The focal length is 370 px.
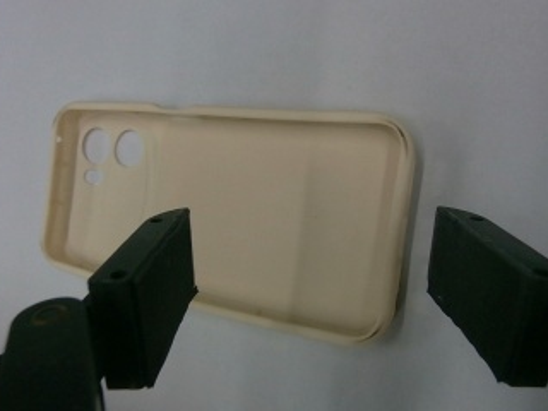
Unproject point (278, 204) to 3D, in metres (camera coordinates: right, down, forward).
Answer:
(0.002, 0.000, 0.152)

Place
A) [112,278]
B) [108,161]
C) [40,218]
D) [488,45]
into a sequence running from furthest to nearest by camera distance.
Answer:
[40,218] → [108,161] → [488,45] → [112,278]

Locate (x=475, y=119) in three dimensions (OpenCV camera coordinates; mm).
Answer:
(69, -30, 126)

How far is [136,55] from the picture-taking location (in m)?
0.18

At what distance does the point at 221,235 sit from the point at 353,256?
0.189 feet

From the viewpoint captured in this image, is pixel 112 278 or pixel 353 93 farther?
pixel 353 93

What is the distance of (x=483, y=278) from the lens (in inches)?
2.95

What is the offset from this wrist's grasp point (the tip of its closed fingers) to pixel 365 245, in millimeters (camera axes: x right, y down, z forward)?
(22, 7, 25)

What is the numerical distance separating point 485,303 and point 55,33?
239 mm

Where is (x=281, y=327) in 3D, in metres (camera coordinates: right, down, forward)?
(0.003, 0.049, 0.149)

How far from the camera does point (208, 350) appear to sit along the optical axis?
165mm

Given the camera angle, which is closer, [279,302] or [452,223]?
[452,223]

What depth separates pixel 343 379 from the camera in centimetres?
14.1

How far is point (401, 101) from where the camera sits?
0.443ft

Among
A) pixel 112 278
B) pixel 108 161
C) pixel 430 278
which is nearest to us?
pixel 112 278

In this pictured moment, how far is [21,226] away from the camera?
21.4 cm

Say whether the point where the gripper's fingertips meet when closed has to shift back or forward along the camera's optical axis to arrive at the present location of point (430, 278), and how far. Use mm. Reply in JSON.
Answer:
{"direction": "back", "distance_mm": 19}

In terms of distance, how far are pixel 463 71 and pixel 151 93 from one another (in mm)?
135

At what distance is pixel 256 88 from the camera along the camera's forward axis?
15.8 cm

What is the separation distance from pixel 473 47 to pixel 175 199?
0.438 ft

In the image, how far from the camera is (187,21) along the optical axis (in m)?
0.17

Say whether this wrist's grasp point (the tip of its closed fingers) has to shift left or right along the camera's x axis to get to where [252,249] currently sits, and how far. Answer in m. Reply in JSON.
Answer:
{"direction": "left", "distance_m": 0.021}

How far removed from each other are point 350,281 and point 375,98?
0.229ft

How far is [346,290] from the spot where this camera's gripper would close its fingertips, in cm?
4.0

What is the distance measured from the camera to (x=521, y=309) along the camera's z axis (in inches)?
2.54

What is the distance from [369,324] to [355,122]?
76mm
